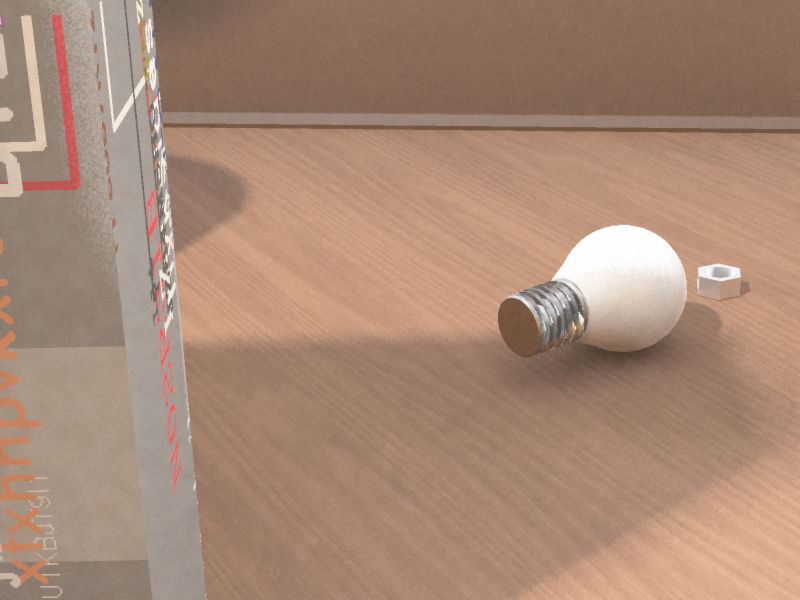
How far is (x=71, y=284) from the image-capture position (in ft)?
0.65

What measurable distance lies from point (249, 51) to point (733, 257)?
0.555 ft

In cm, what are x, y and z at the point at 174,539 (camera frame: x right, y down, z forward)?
(-3.2, 3.4, 23.3)

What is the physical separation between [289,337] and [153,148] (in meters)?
0.15

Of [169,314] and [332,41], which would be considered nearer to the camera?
[169,314]

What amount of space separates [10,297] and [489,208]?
0.26 m

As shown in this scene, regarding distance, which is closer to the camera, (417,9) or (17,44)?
(17,44)

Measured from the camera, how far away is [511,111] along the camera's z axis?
50.5 centimetres

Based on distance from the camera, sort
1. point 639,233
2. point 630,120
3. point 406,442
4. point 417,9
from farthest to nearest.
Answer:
point 630,120, point 417,9, point 639,233, point 406,442

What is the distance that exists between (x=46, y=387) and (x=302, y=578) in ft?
0.28

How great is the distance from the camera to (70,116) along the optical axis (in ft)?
0.62

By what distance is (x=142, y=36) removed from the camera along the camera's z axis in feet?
0.71

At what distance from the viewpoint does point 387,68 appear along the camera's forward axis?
0.49 meters

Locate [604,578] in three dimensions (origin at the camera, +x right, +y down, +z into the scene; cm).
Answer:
(3.5, 4.7, 27.3)

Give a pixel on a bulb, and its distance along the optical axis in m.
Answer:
[601, 296], 0.339 m

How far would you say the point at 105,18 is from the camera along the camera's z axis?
193 mm

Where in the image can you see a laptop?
[481,65]

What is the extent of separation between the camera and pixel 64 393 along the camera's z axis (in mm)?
203

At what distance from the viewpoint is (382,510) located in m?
0.30
